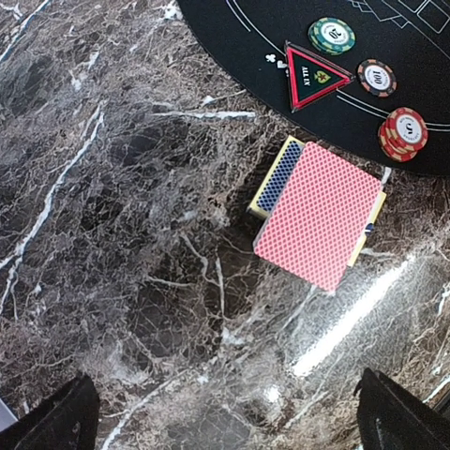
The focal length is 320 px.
> Because of the red-backed card deck, which side of the frame is the safe lane, left or right?
left
> If a tool sits on the right side of the red-backed card deck in the camera's view and pushes it sideways, will the red-backed card deck move away from the gripper?
no
